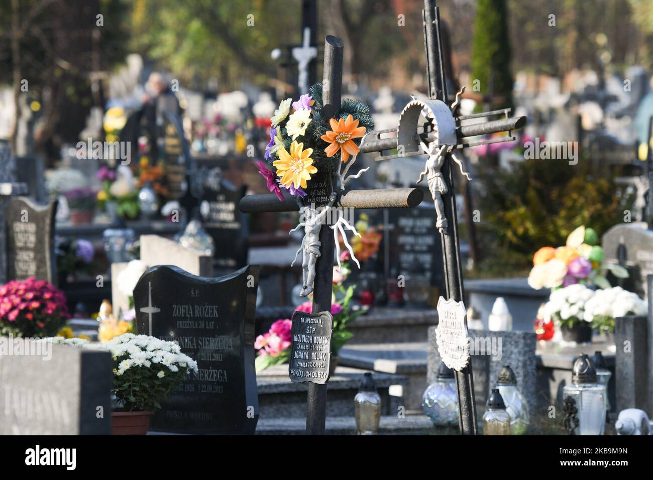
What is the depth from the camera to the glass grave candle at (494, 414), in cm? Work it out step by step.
Edges: (496, 388), (496, 435)
Physical span across the line of sight: about 28.6 cm
Apparent span = 435 - 388 = 47 px
Focal length: about 2080 px
Distance from the camera = focal length * physical span / apparent span = 2080 * 28.6 / 47 = 1265.7 cm
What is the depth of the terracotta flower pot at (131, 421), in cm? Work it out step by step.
Edges: (111, 421), (150, 421)
Physical span across the line of sight: about 21.9 cm
Apparent span = 150 - 111 = 39 px
Distance from the camera = focal length * physical span / apparent span = 2080 * 21.9 / 39 = 1168.0 cm
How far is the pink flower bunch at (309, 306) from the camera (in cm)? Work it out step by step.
Edges: (296, 307), (343, 309)
Physical span across the line of sight: about 36.9 cm
Apparent span = sqrt((343 - 296)^2 + (309 - 307)^2) = 47 px
Distance from the camera = focal length * physical span / apparent span = 2080 * 36.9 / 47 = 1633.0 cm
